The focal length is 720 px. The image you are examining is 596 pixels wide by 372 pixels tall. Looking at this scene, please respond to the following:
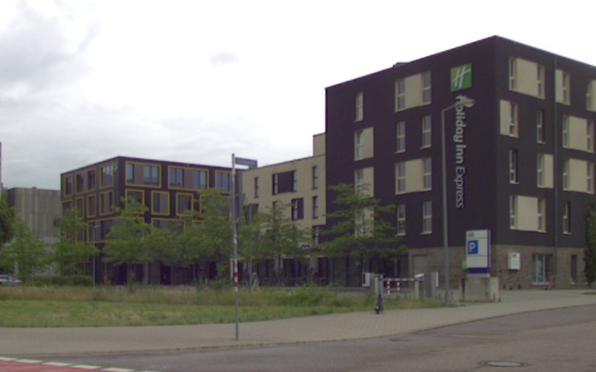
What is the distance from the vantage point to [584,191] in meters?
56.6

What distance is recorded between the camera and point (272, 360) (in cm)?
1140

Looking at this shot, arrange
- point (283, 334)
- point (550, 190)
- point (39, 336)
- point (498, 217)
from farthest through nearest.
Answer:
point (550, 190) > point (498, 217) > point (283, 334) > point (39, 336)

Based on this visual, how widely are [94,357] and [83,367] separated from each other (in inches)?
50.3

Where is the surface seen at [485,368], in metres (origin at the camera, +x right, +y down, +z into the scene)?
(2.55, 2.46, 10.29)

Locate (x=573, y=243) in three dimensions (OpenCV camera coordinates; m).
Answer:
(19.40, 4.15, 55.05)

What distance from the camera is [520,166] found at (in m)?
51.4

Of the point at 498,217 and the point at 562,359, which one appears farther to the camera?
the point at 498,217

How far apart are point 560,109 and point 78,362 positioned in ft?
163

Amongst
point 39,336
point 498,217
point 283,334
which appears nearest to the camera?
point 39,336

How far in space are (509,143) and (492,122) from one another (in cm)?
204

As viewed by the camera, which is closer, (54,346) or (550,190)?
(54,346)

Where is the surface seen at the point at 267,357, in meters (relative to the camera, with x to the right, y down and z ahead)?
(-0.50, 2.74, 11.74)

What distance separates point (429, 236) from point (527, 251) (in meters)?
6.40

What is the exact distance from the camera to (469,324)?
20.6 meters

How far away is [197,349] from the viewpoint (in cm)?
1304

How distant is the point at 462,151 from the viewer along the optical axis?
5138cm

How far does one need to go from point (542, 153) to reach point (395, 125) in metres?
10.2

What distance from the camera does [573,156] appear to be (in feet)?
184

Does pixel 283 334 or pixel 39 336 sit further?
pixel 283 334

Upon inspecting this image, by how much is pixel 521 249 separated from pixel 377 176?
11698 millimetres

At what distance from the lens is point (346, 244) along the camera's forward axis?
47.6 m

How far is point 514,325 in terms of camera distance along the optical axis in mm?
19861
